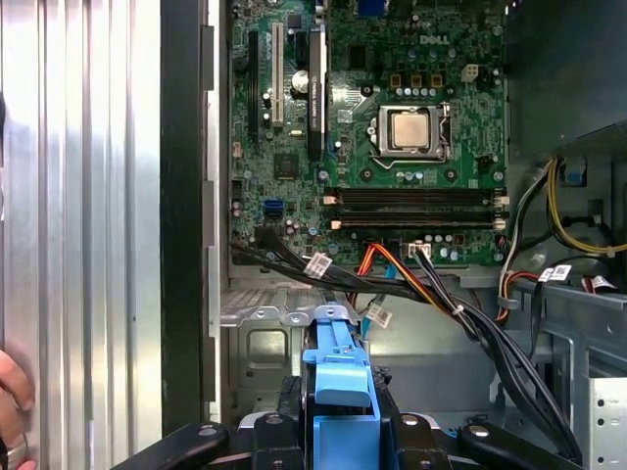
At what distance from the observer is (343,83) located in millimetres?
341

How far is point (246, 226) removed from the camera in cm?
33.5

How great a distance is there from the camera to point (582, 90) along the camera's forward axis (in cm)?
26.1

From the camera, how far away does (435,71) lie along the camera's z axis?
13.50 inches

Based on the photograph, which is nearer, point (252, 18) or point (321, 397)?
point (321, 397)

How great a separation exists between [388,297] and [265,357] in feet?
0.411

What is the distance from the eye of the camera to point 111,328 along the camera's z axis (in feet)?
1.159

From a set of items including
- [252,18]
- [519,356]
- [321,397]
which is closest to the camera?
[321,397]

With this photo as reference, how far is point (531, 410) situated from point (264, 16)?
1.204 ft

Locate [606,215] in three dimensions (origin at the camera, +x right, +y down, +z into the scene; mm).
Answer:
(273, -22, 357)

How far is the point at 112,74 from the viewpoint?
0.351m

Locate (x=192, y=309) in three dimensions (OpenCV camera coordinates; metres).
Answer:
(-0.057, 0.033, 0.181)

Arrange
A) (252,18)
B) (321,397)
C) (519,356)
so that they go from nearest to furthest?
(321,397) < (519,356) < (252,18)

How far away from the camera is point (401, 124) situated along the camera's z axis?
0.338m

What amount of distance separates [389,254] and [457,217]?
0.080 meters

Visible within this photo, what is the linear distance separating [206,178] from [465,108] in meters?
0.261

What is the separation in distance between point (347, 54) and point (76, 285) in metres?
0.322

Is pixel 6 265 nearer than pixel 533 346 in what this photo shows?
No

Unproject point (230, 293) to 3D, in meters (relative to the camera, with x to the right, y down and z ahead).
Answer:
(-0.067, 0.044, 0.315)

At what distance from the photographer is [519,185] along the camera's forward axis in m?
0.356

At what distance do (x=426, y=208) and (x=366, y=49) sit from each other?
0.150m

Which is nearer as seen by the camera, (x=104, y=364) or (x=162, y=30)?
(x=162, y=30)

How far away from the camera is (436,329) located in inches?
14.24
